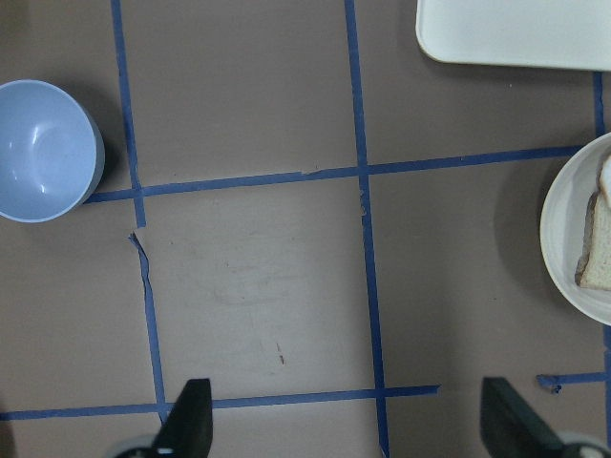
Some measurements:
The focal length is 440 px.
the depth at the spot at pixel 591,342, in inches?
The depth is 18.2 in.
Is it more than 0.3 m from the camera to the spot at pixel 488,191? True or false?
True.
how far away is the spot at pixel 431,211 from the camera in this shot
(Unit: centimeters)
Depth: 45.8 cm.
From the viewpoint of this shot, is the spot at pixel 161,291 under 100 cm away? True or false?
True.
